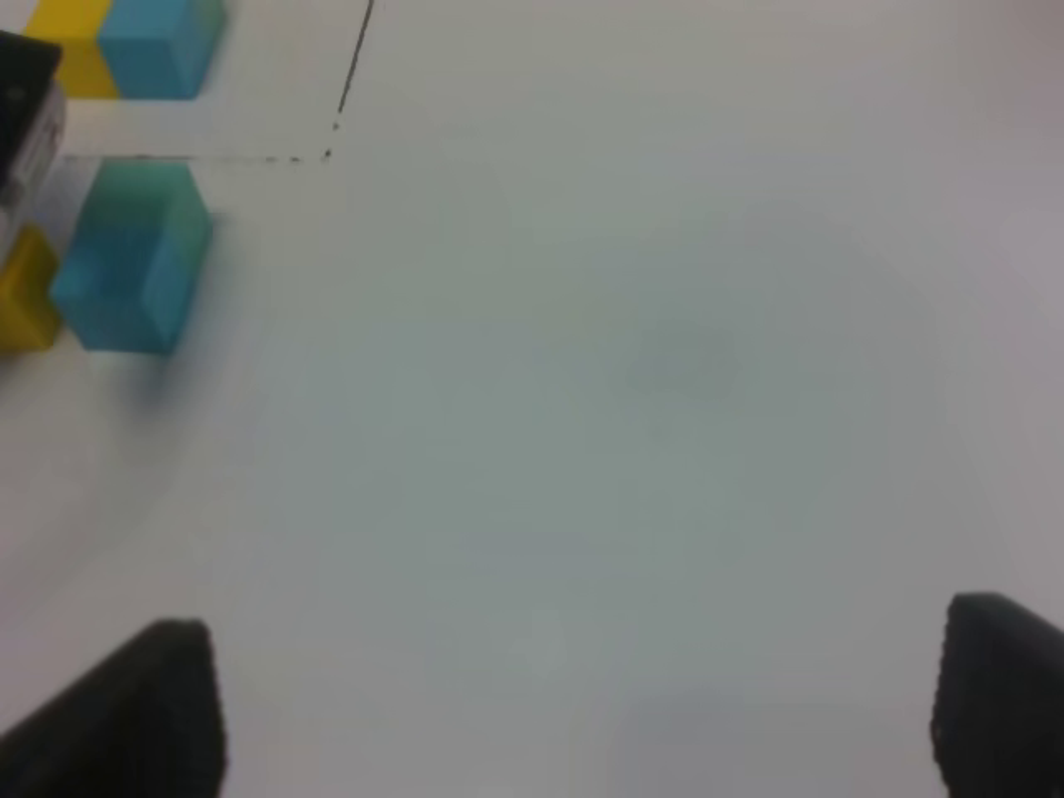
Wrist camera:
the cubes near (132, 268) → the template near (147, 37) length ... 15.5 cm
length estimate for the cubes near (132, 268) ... 9.0 cm
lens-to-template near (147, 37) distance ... 50.9 cm
